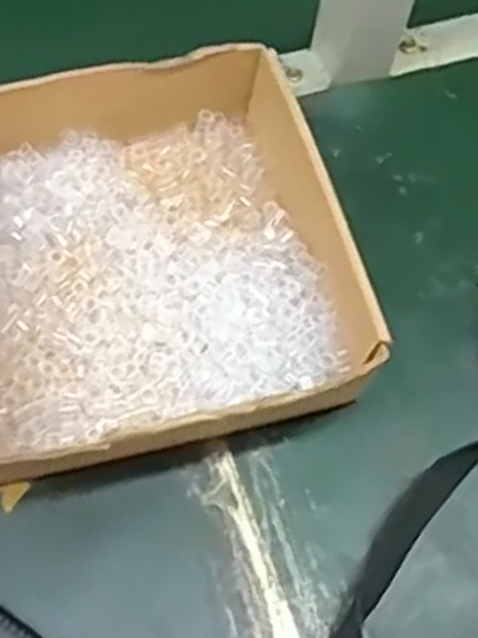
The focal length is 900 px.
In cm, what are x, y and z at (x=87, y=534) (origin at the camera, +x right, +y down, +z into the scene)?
(-7.6, 10.7, 44.9)

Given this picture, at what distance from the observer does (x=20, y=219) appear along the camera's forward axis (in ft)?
1.634

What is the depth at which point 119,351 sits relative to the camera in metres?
0.475

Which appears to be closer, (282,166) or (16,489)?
(16,489)

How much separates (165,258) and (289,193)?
0.272 ft

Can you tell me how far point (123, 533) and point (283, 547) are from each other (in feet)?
0.261

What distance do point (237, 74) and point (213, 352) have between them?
0.169 metres

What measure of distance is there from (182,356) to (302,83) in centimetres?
22.0

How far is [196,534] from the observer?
453mm

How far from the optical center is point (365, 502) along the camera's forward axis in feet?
1.534

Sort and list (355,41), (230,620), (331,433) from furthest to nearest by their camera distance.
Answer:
1. (355,41)
2. (331,433)
3. (230,620)

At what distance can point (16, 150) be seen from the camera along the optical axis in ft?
1.693

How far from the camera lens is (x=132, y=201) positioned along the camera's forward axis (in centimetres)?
51.5

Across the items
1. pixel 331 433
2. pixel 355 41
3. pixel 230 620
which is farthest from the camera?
pixel 355 41

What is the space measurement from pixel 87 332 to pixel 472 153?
273mm

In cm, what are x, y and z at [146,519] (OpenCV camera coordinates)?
(-4.8, 10.0, 45.5)

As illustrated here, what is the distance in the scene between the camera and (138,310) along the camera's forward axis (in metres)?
0.486

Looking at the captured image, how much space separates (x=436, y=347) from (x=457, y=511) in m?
0.087

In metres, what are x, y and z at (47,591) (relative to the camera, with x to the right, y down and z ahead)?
(-0.094, 0.132, 0.435)

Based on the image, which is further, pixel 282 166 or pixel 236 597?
pixel 282 166

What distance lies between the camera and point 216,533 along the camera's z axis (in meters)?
0.454

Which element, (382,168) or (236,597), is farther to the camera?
(382,168)

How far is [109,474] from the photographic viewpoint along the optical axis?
1.515 ft
